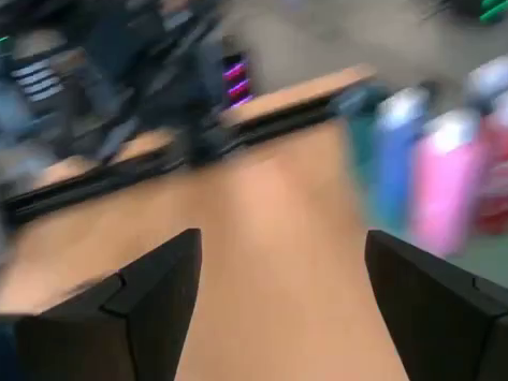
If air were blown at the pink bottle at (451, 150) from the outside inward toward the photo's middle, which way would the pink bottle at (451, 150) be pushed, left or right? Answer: left
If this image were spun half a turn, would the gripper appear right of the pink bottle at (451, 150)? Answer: yes
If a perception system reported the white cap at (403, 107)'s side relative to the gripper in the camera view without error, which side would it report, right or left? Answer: right
